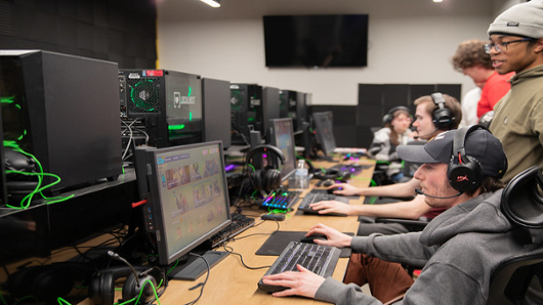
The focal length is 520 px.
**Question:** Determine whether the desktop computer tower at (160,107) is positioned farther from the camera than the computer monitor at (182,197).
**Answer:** Yes.

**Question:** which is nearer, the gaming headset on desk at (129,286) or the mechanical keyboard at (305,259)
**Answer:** gaming headset on desk

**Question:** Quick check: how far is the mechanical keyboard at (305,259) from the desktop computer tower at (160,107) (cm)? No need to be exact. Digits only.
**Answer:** 86

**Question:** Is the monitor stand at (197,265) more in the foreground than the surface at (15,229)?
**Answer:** No.

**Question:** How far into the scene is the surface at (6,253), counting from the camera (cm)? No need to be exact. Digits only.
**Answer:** 131

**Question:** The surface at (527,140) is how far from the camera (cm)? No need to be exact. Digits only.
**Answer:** 204

